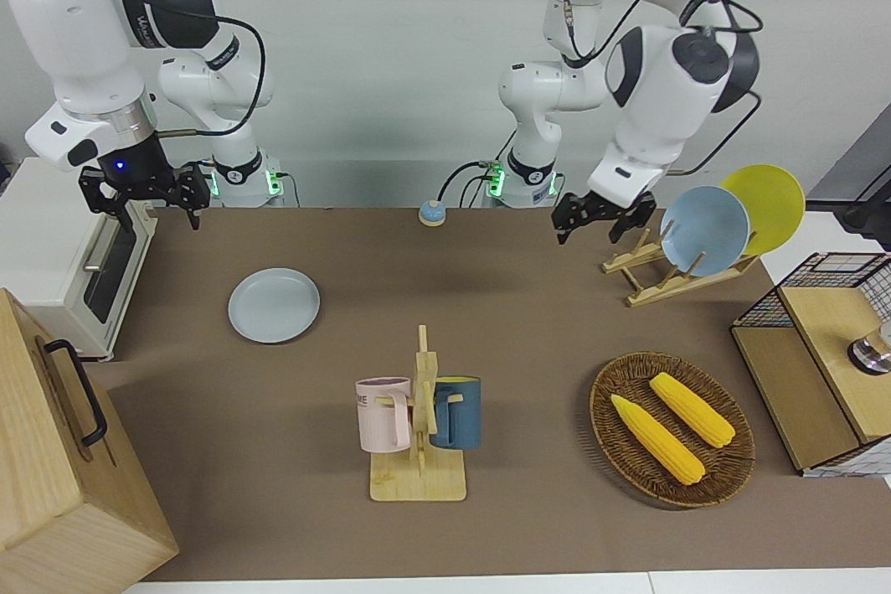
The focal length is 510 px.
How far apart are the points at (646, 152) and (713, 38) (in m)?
0.137
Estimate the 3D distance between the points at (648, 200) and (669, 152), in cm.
14.4
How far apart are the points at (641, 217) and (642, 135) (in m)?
0.199
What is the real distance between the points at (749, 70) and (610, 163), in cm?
19.6
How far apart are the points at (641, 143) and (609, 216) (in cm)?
16.6
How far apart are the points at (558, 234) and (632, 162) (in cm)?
19.2
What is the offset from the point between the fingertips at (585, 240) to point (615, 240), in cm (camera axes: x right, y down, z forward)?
4.6, 0.3, -0.9
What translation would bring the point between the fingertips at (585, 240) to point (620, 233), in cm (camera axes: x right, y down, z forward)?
4.8, -0.8, -2.7
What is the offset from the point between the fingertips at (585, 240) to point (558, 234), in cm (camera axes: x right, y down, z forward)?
-5.4, -0.7, -2.3
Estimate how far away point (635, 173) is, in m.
0.674
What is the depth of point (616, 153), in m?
0.685
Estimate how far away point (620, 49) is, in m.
0.669
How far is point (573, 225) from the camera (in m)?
0.813
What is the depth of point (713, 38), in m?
0.582
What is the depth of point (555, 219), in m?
0.821
